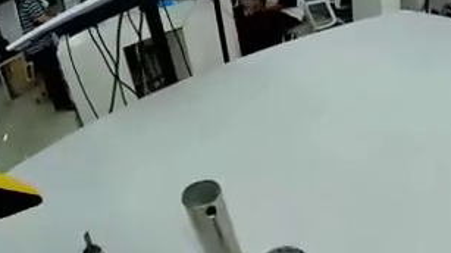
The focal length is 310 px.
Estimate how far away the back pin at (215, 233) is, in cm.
15.5
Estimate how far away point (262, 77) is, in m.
0.44
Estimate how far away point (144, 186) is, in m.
0.26
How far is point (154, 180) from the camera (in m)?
0.27
